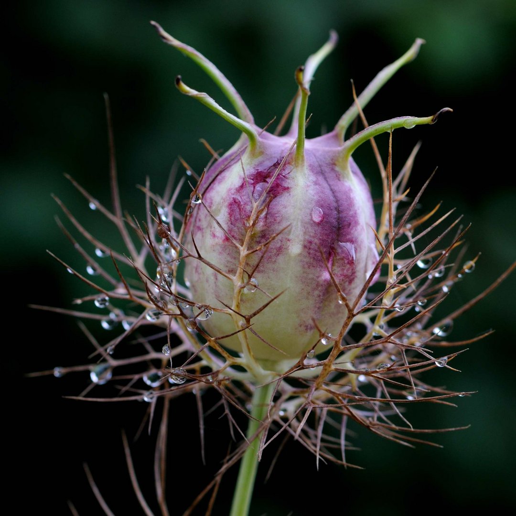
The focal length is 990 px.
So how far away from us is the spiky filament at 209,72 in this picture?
Roughly 12.2 cm.
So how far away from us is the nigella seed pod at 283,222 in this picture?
Roughly 11.8 cm.
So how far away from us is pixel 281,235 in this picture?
Roughly 11.8 cm.
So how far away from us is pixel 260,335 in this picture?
Roughly 12.3 cm.
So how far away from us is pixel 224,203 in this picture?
Roughly 12.2 cm.
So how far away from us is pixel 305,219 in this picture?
Roughly 11.8 cm.
